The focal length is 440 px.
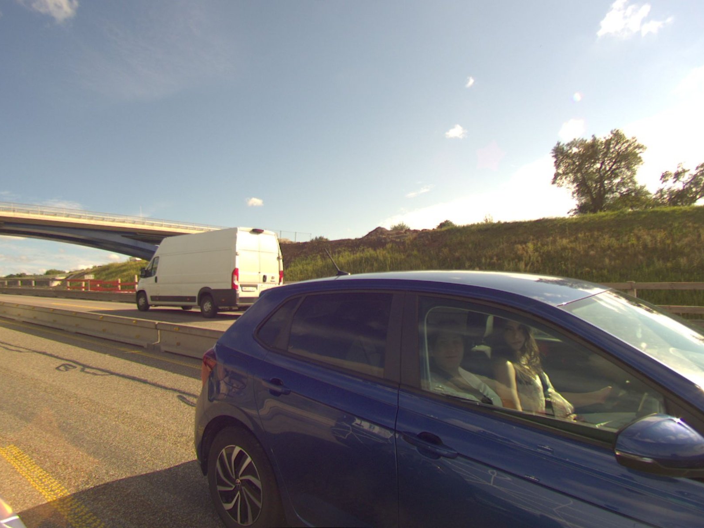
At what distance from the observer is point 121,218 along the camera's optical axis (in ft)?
174

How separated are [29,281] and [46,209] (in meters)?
15.4

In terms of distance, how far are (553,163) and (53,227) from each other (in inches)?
2578

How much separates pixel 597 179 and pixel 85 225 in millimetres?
64516

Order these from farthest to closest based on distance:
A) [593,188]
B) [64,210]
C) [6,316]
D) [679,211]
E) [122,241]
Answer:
[593,188] → [122,241] → [64,210] → [679,211] → [6,316]

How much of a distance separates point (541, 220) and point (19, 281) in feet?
170

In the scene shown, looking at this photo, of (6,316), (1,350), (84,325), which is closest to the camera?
(1,350)

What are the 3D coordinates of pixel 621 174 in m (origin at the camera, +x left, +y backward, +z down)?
(-36.16, -61.95, -11.79)

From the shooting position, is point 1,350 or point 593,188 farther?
point 593,188

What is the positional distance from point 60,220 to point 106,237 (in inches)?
271

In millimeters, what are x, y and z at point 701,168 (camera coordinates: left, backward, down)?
(-37705, -50398, -10075)

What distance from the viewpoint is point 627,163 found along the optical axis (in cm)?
5540

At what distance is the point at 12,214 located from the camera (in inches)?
1709

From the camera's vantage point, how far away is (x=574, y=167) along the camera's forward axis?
195 feet

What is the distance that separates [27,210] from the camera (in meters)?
44.7

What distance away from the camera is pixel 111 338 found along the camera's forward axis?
8.74 meters

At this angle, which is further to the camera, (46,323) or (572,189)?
(572,189)

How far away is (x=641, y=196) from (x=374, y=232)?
36006 millimetres

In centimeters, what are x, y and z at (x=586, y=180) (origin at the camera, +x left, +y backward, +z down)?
(-3338, -6528, -1162)

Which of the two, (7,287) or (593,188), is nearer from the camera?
(7,287)

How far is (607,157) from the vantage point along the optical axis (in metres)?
58.3

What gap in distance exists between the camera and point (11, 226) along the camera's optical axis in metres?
45.3

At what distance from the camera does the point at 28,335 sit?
32.4ft
